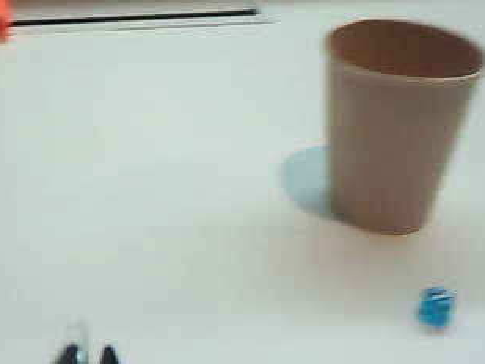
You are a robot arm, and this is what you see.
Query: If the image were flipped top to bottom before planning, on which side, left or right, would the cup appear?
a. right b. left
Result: a
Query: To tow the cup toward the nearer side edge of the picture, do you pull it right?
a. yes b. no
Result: a
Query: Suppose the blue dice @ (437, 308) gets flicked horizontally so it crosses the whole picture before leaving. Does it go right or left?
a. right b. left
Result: b
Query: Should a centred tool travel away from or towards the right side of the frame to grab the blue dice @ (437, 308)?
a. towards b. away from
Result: a
